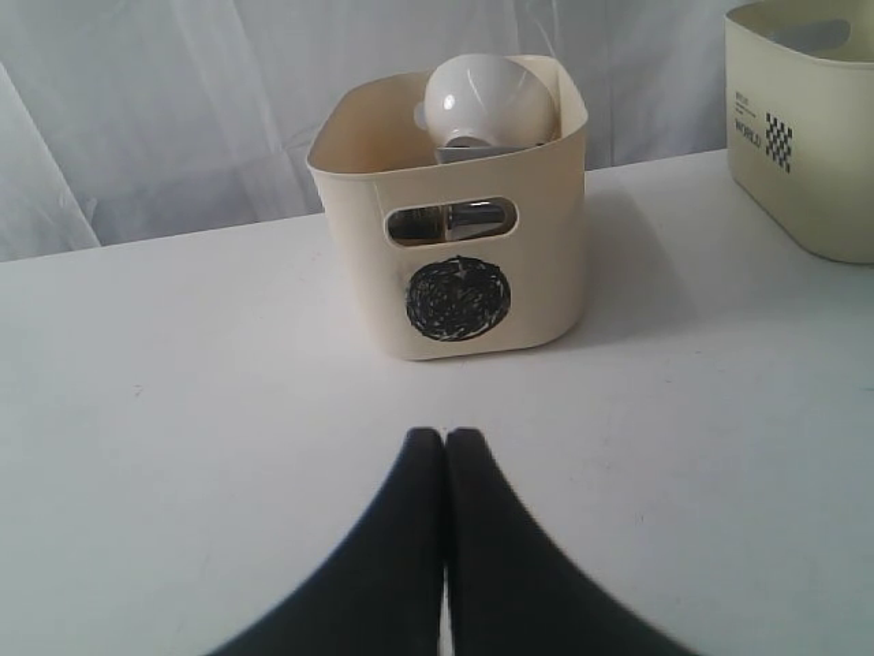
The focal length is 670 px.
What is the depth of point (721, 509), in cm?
31.9
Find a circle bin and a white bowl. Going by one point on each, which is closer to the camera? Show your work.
Circle bin: at (499, 293), depth ≈ 42.1 cm
White bowl: at (484, 99), depth ≈ 50.7 cm
Compare the depths: 42.1 < 50.7
Closer: circle bin
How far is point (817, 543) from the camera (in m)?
0.296
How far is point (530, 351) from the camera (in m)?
0.454
